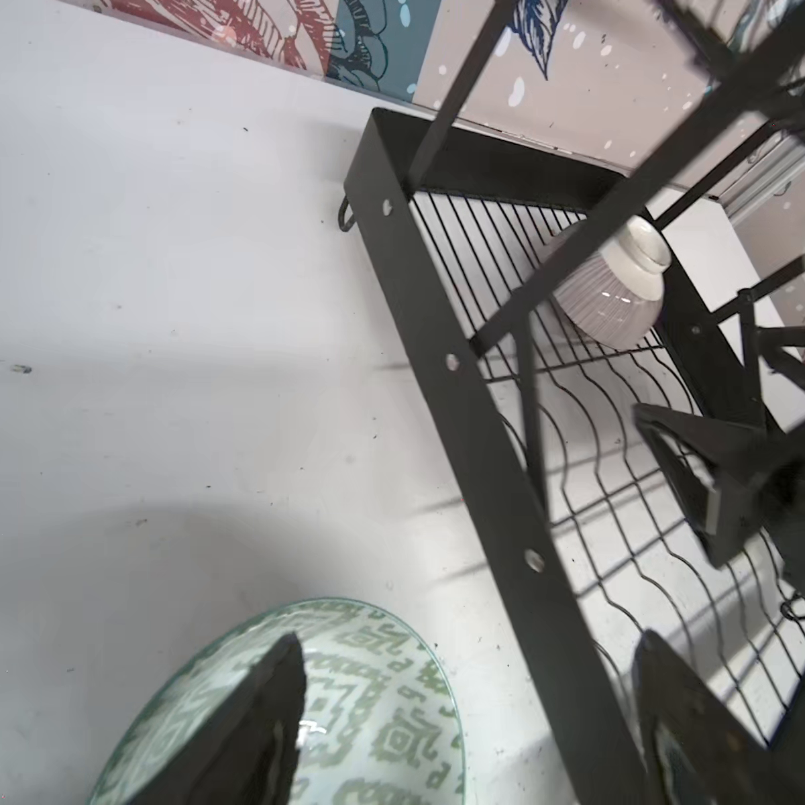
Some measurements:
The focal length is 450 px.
Camera frame question: should the TCP go up or down to point at the grey-green bowl at x=376, y=695?
A) down B) up
A
Project the fingertip-to-grey-green bowl at x=376, y=695 vector onto the approach axis: how long is it?
A) 5.7 cm B) 8.8 cm
A
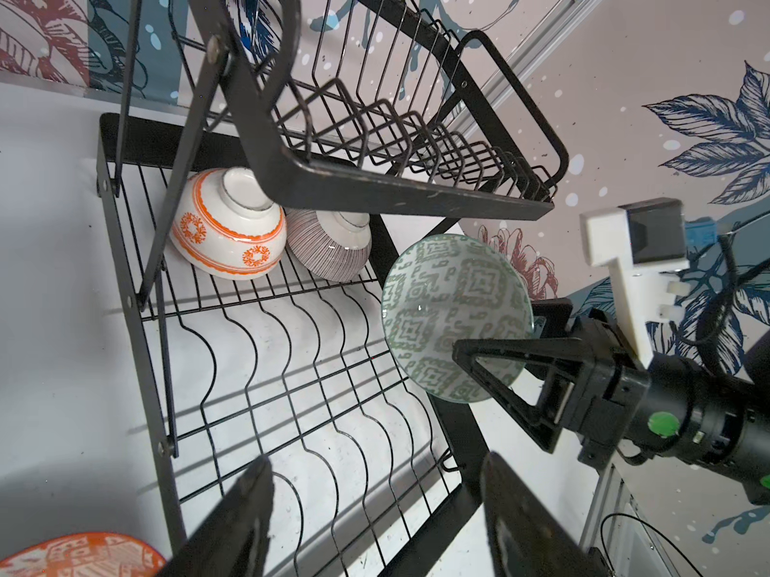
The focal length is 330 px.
Project the fingertip-to-orange-ringed bowl at x=227, y=225 vector onto the approach axis: how long is it?
A) 41.3 cm B) 21.6 cm
B
